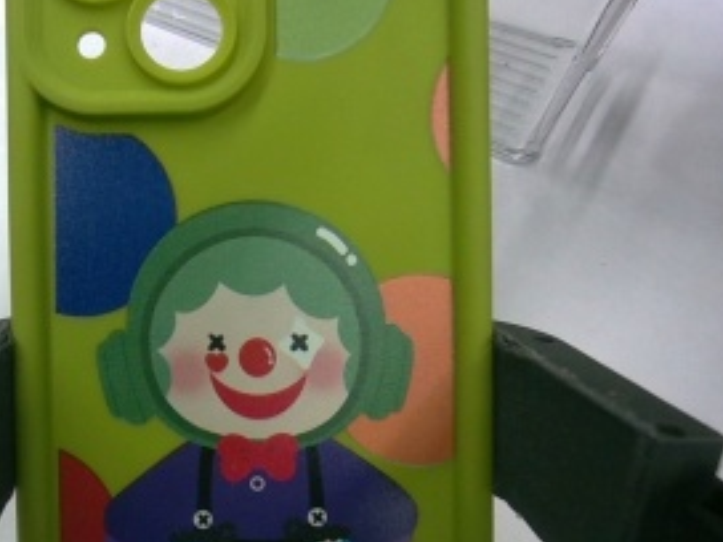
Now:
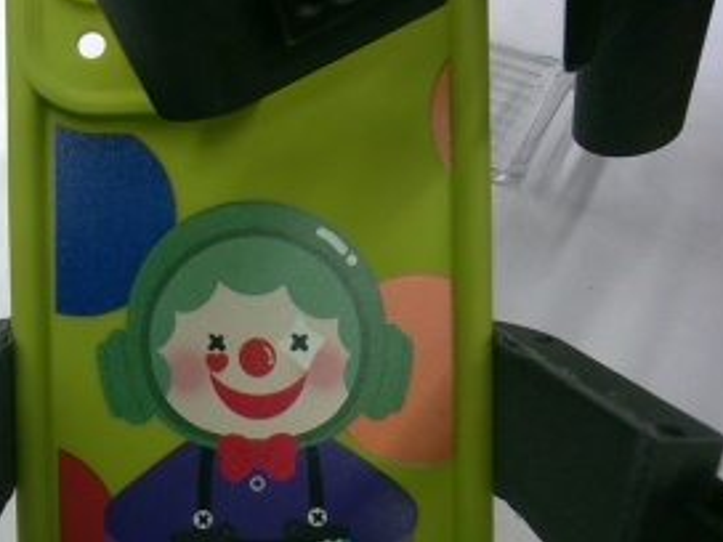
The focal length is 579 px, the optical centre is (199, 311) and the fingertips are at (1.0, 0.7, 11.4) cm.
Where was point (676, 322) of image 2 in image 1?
[687, 298]
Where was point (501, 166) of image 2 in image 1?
[517, 145]
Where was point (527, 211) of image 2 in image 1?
[542, 189]
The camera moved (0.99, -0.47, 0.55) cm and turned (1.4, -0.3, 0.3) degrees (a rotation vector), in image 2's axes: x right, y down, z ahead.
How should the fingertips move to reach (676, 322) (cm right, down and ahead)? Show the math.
Same point in image 1: (687, 298)
Lens distortion: small
Corrected for the turn = (687, 298) rotated by (-1.4, 0.3, -0.3) degrees = (692, 310)
Parallax in x = 692 - 676 = 16 px
Pixels from centre = 692 - 199 = 493 px
Depth = (focal length * move right - pixels from centre * move ahead) / parallax = (579 * 0.99 - 493 * 0.55) / 16 = (573.21 - 271.15) / 16 = 302.06 / 16 = 18.9 cm
Right of the camera ≈ 15.8 cm
Down from the camera ≈ 0.4 cm
Offset = (right, down, depth) - fingertips = (15.8, 0.4, 18.9) - (1.0, 0.7, 11.4) = (14.8, -0.3, 7.5) cm
Would the fingertips close on that exact spot? no
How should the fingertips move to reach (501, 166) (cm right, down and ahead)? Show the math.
Same point in image 1: (517, 145)
Lens distortion: small, but the point shifts too little to triangulate reliably
Depth ≈ 23.0 cm
Right of the camera = (x - centre x) * depth / focal length = (501 - 199) * 23.0 / 579 = 12.0 cm
Down from the camera = (y - centre y) * depth / focal length = (166 - 311) * 23.0 / 579 = -5.8 cm
Offset = (right, down, depth) - fingertips = (12.0, -5.8, 23.0) - (1.0, 0.7, 11.4) = (11.0, -6.5, 11.6) cm
Would the fingertips close on that exact spot? no
